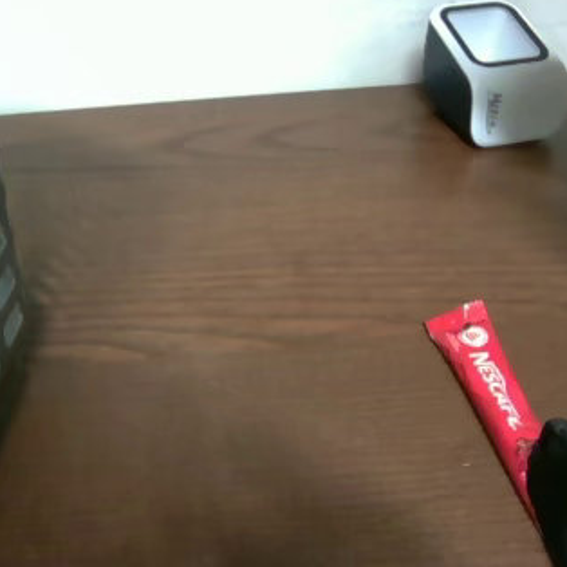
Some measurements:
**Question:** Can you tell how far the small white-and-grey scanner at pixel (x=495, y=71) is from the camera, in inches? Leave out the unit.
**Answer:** 17.8

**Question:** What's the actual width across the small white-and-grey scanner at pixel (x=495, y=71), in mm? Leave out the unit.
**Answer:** 124

